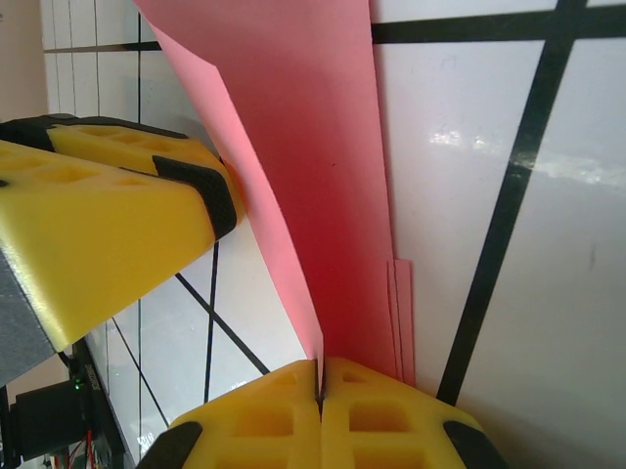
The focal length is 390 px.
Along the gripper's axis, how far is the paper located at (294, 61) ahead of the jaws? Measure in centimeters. 2.3 cm
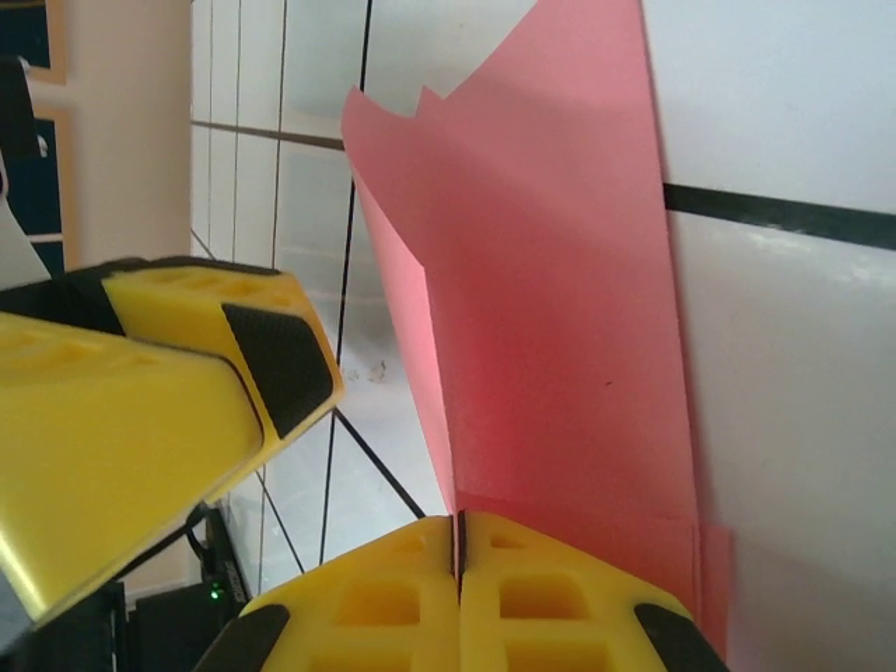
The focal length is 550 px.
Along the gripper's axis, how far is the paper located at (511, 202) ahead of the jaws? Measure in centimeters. 5.1 cm
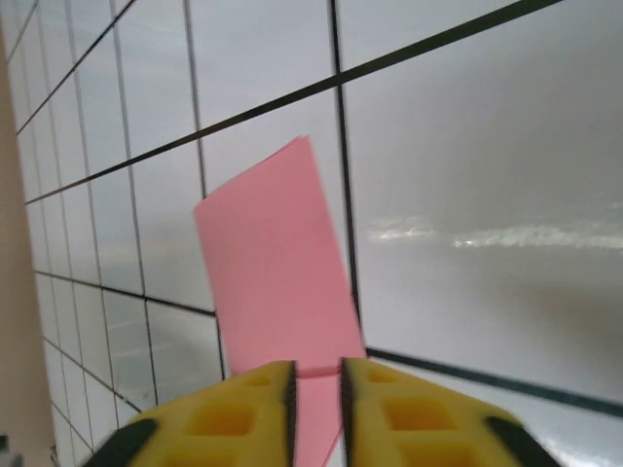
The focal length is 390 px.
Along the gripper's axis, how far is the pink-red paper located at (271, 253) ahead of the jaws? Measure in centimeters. 8.6 cm
